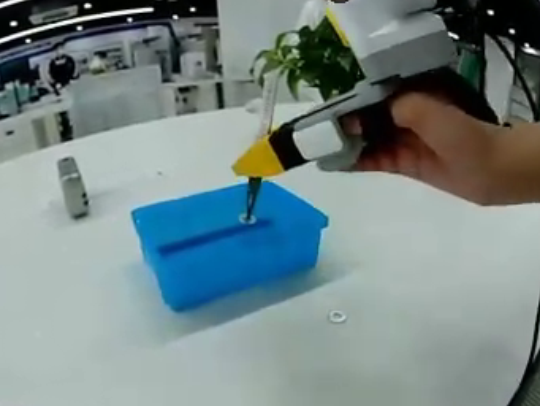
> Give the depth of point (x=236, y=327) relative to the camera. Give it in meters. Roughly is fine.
approx. 0.26 m
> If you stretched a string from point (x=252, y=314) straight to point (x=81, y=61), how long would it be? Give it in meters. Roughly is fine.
approx. 5.29 m
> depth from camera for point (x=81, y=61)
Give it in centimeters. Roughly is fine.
approx. 418 cm
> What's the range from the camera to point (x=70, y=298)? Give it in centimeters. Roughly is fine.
approx. 28 cm
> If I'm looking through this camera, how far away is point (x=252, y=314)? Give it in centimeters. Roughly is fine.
approx. 27 cm
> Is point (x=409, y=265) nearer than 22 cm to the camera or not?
no
